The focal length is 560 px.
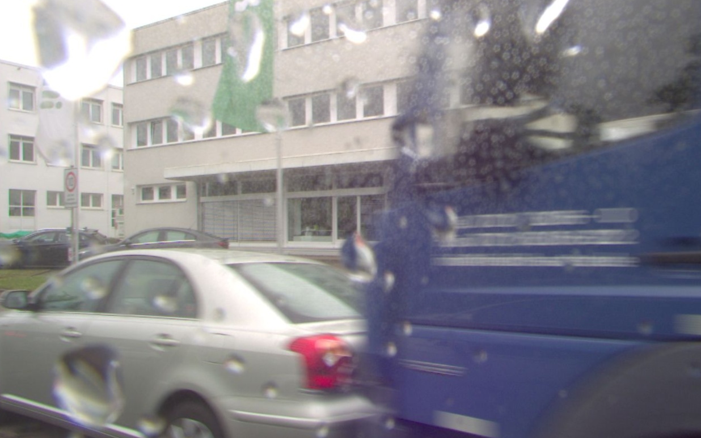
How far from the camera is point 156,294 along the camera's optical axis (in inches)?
162

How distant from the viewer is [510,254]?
1712mm

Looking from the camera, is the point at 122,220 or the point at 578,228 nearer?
the point at 578,228

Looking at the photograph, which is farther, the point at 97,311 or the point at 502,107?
the point at 97,311

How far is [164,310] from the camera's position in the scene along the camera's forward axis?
3650mm

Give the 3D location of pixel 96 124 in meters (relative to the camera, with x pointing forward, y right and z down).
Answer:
(47.00, -20.13, -7.27)

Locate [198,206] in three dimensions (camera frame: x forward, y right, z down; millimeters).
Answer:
(30358, -7908, -629)

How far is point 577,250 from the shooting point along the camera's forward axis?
59.3 inches

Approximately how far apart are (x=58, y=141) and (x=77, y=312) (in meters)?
12.1

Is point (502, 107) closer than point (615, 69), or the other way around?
point (502, 107)

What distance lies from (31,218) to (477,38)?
157ft

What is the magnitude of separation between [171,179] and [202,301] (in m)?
29.7

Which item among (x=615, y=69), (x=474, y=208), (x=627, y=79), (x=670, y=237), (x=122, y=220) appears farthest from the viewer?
(x=122, y=220)

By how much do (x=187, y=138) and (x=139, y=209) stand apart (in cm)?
510

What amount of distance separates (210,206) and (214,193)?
112 cm

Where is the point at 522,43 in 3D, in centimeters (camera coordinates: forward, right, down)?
(165, 52, -51)

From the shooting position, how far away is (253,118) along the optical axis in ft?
33.1

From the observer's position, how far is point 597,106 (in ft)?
11.6

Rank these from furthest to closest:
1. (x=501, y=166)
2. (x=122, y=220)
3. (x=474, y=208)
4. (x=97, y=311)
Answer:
(x=122, y=220), (x=97, y=311), (x=474, y=208), (x=501, y=166)

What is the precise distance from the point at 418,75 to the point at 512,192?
60 centimetres

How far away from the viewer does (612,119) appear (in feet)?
11.4

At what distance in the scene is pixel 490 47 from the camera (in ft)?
5.52

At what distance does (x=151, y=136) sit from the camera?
33166 mm
